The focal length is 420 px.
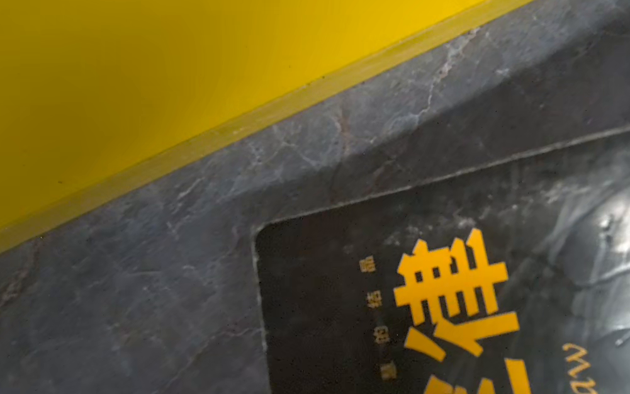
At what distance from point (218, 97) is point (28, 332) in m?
0.088

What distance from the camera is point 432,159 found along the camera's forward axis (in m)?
0.135

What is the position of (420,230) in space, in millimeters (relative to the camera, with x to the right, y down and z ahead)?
(25, 7, 97)

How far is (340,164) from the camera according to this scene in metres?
0.140

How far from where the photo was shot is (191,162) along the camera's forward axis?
14.8 centimetres

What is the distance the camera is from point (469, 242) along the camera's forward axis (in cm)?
9.3

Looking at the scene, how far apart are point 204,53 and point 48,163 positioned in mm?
54

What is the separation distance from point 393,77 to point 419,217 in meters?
0.061

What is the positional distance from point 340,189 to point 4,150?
0.317 ft

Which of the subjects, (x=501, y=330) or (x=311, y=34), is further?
(x=311, y=34)

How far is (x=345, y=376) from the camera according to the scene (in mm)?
91

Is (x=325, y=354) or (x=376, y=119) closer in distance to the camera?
(x=325, y=354)

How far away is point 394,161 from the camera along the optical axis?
13.7cm

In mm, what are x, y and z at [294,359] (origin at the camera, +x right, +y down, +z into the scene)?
(-4, 34, 95)

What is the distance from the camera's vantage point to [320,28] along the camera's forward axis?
0.138 metres

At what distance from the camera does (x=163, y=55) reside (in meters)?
0.145

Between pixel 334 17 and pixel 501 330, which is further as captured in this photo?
pixel 334 17

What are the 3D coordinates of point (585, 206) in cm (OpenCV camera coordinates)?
(6.0, 0.2, 8.5)

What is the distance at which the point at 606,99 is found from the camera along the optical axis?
0.129 metres

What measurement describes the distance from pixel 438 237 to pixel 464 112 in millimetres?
57

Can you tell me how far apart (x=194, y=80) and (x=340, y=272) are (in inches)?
2.96
